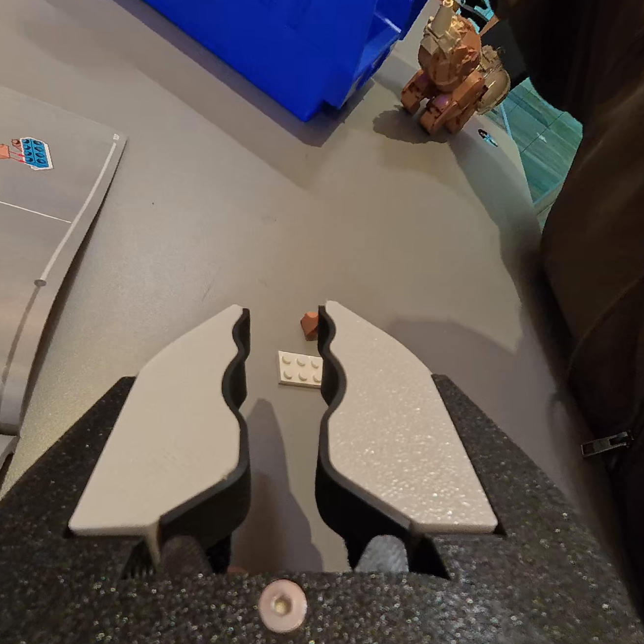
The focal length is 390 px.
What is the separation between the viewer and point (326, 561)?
152mm

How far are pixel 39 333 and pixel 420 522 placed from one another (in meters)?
0.119

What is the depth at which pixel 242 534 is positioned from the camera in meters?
0.141

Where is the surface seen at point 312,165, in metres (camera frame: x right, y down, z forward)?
(-0.010, -0.118, 0.308)

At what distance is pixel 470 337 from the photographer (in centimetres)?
29.0

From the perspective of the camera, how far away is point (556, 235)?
358mm

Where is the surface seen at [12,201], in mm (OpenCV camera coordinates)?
(-123, -47, 146)

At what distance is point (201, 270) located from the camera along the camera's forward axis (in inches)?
7.78

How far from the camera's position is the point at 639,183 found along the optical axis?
29.0 cm

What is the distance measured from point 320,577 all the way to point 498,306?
0.320 metres

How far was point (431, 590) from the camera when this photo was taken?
2.02 inches

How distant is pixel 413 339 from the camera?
25.6cm

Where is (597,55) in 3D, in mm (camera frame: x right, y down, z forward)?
(213, -208, 342)

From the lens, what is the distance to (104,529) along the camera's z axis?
0.058 m
